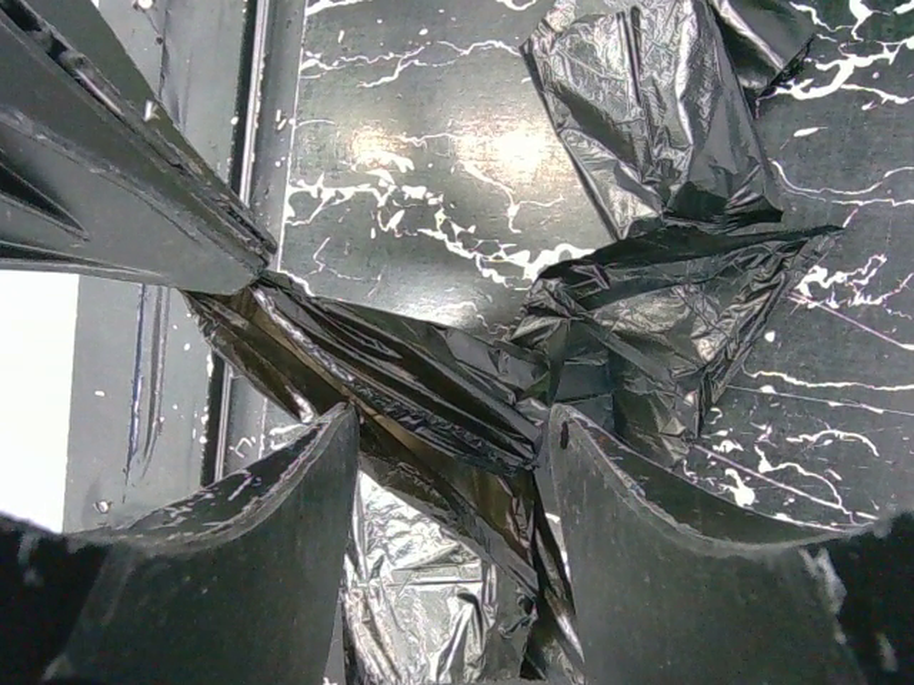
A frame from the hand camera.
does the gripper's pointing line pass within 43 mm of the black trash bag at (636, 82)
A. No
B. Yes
A.
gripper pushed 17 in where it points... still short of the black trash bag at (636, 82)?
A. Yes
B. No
B.
